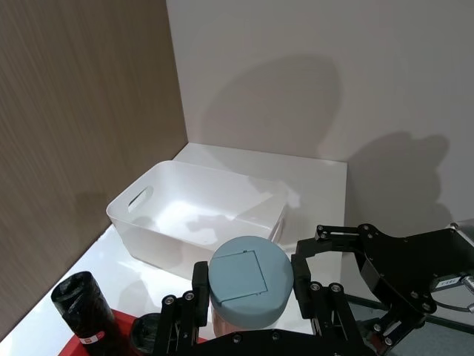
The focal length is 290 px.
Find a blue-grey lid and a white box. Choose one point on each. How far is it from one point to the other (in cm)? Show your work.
Blue-grey lid: at (250, 272), depth ≈ 17.6 cm
White box: at (181, 209), depth ≈ 67.9 cm
Difference in the image plane ≈ 14.1 cm
Depth difference = 67.9 − 17.6 = 50.3 cm
Distance = √(difference in the image plane² + depth difference²) = √(14.1² + 50.3²) = 52.2 cm
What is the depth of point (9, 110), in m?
0.417
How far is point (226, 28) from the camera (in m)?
0.709
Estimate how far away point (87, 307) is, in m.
0.340
